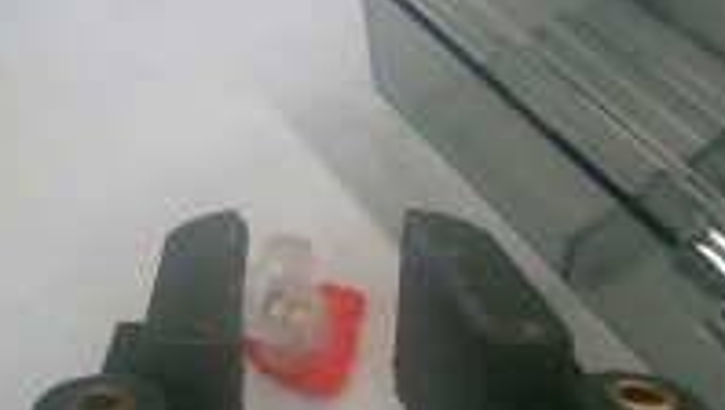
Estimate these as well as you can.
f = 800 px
Prompt: Depth of the surface at x=214, y=206 from the viewer? Tell me briefly.
Response: Close to 7.1 in.

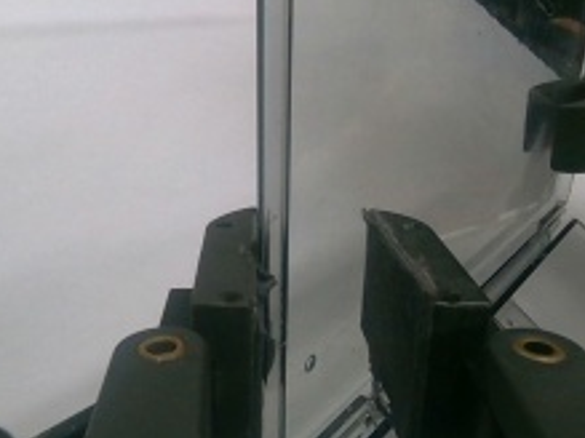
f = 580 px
Prompt: Depth of the surface at x=295, y=409 from the viewer? Tell me briefly.
Response: Close to 3.7 in.

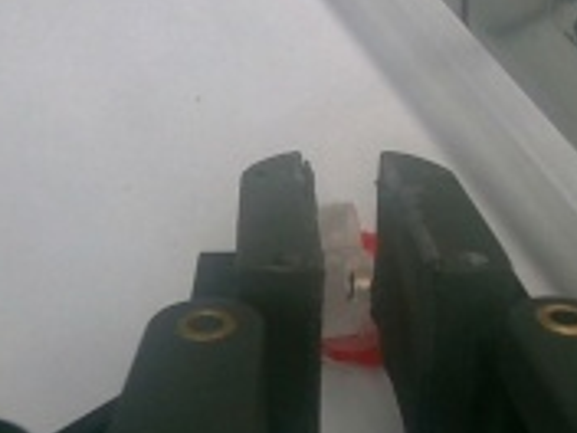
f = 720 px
Prompt: Depth of the surface at x=326, y=21 from the viewer? Tell me briefly.
Response: Close to 5.9 in.

